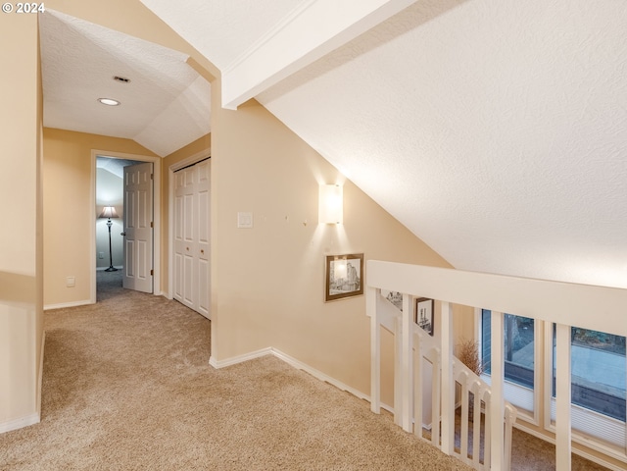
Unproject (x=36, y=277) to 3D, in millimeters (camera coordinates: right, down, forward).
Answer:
(-1452, 218, 1762)

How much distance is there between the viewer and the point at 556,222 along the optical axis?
2365 mm

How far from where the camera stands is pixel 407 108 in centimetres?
202

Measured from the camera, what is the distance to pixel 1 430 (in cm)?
158

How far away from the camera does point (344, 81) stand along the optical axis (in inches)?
81.4

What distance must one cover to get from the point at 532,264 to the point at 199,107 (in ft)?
11.1

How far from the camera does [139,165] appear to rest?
4863 millimetres

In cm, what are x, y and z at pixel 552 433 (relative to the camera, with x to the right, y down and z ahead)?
(283, 234, 398)

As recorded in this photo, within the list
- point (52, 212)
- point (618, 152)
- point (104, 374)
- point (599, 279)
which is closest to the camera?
point (618, 152)

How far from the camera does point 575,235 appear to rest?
7.89 ft

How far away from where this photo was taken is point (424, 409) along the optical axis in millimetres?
3848

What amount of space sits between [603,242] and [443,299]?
74.5 inches

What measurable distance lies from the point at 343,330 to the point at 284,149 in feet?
6.16

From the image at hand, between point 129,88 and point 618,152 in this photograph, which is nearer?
point 618,152

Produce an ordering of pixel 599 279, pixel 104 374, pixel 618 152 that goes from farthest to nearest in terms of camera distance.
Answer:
1. pixel 599 279
2. pixel 104 374
3. pixel 618 152

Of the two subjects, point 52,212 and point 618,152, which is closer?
point 618,152

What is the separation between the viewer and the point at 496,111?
1.76 meters

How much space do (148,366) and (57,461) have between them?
964mm

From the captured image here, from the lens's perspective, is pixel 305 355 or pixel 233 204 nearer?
pixel 233 204

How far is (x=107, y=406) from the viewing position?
185cm

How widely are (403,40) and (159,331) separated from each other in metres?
3.05

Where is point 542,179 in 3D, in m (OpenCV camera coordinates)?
(1.38, -0.34, 2.03)

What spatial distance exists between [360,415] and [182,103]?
2.98 meters
